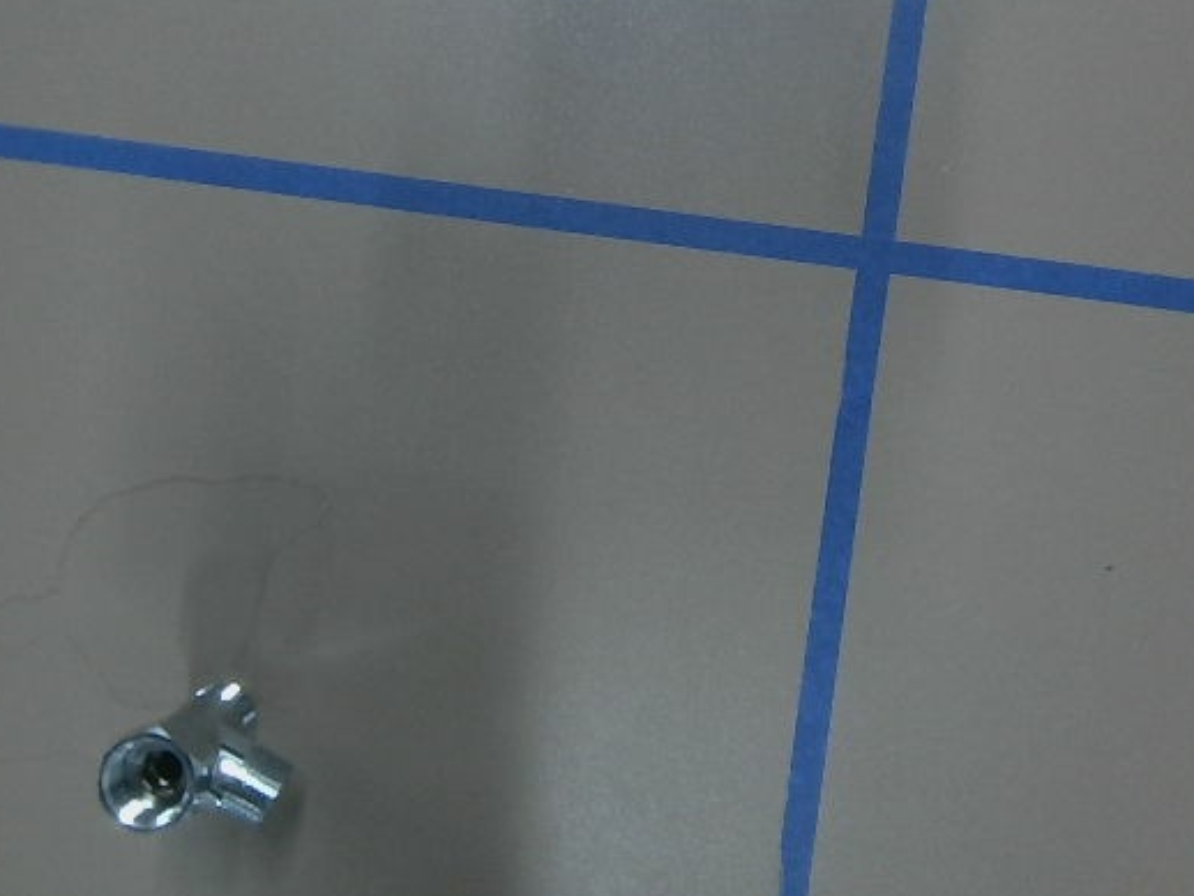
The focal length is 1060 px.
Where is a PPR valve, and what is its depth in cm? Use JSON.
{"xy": [197, 758], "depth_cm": 27.0}
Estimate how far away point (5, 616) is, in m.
0.323
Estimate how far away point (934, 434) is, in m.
0.326
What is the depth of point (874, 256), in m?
0.326
